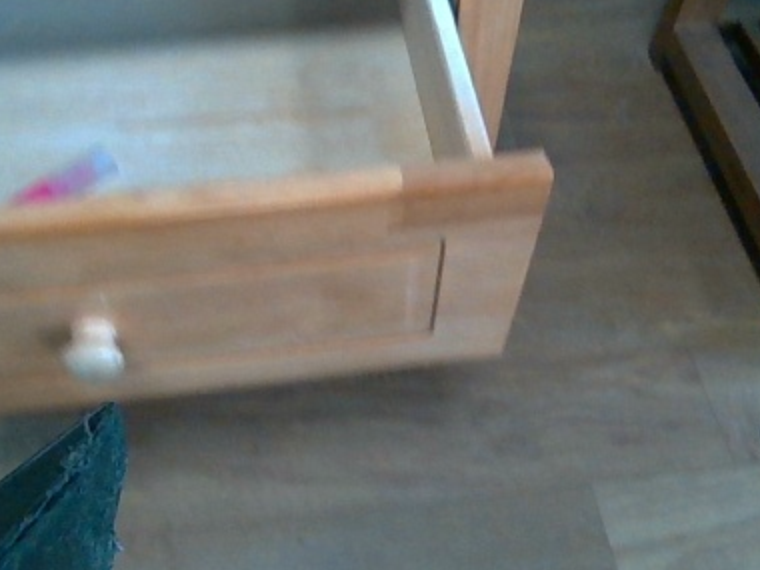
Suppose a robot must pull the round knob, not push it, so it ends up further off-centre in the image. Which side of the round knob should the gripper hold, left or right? left
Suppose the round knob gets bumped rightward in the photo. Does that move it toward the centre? yes
